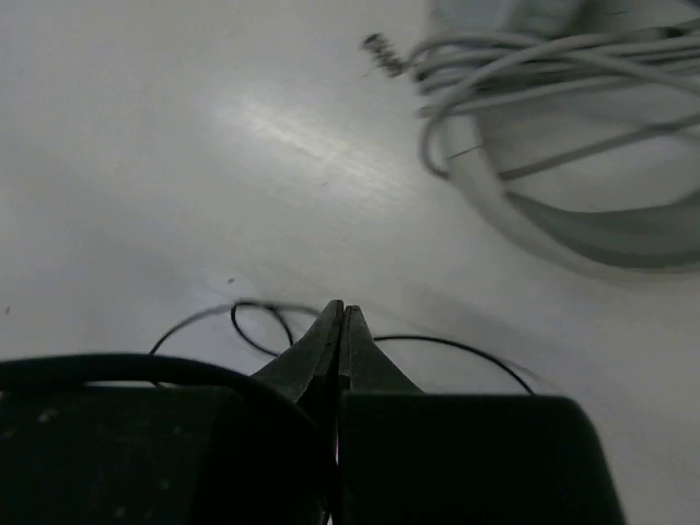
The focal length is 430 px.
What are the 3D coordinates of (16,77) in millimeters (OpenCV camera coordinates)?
(-226, -120, 280)

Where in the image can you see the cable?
(243, 335)

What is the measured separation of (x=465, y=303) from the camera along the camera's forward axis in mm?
236

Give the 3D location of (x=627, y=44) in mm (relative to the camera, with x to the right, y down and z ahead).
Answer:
(94, -76, 150)

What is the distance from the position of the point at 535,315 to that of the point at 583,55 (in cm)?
13.0

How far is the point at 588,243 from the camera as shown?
0.569ft

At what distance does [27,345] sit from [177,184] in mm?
170

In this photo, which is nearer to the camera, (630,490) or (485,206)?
(485,206)

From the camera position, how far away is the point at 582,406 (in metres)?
0.229

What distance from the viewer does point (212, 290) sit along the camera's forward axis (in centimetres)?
26.8

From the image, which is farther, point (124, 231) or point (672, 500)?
point (124, 231)

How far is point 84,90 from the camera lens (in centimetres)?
27.1

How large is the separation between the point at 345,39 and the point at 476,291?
155 mm

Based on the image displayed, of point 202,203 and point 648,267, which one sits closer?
point 648,267

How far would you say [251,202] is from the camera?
0.255 m

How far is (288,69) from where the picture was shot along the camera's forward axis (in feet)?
0.793

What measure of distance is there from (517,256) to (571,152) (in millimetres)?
59

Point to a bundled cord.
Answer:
(564, 154)

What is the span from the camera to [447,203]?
0.760 ft
